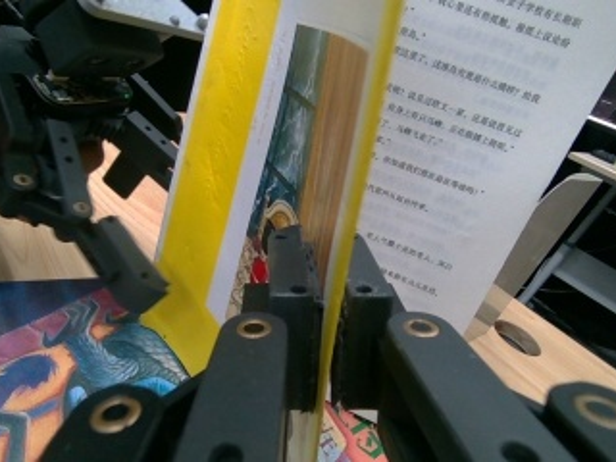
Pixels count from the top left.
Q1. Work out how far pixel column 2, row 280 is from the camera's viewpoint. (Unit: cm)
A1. 25.5 cm

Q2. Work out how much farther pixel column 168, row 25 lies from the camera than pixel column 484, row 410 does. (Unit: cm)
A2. 12.9 cm

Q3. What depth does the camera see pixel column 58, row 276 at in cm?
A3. 27.6 cm

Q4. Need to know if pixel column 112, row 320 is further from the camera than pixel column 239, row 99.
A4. Yes

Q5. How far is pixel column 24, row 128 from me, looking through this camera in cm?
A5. 15.7 cm

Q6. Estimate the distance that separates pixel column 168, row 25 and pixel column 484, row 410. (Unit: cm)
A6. 18.9 cm

